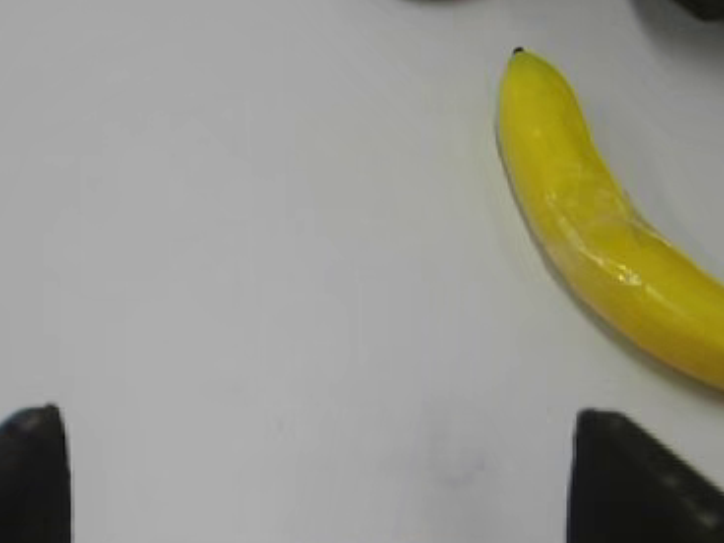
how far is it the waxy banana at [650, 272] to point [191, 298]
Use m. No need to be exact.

About 0.19 meters, straight-line.

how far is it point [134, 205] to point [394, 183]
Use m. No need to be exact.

About 0.12 meters, straight-line.

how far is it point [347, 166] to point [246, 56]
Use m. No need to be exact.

About 0.09 meters, straight-line.

